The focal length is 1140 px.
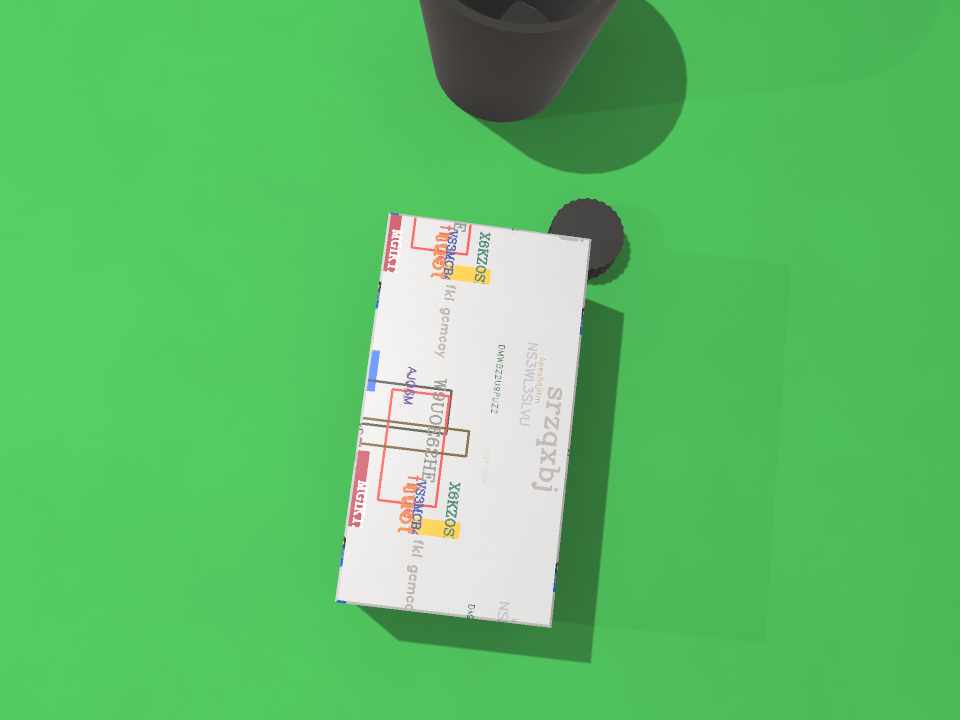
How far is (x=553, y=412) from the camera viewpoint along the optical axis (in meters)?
0.362

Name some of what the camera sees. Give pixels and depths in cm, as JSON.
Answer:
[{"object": "cap", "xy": [594, 227], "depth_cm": 43.0}]

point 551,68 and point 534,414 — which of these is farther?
point 551,68

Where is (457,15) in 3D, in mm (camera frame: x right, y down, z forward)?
(-7, -107, 355)

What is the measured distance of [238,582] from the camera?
1.358ft

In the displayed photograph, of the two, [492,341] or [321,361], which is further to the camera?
[321,361]

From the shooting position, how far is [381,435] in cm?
35.8

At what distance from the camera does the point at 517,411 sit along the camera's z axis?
362 millimetres

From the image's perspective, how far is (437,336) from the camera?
0.364 m

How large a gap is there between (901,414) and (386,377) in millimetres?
209

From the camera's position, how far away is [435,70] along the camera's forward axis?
0.445 m

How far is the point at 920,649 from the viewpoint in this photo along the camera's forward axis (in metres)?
0.425

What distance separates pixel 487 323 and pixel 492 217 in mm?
90

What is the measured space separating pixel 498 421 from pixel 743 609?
0.133 meters

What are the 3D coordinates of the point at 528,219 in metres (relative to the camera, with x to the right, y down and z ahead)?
(0.019, -0.055, 0.446)

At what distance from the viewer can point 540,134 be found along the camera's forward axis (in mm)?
452

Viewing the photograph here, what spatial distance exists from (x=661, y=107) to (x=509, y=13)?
71 millimetres

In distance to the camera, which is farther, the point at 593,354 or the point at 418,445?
the point at 593,354
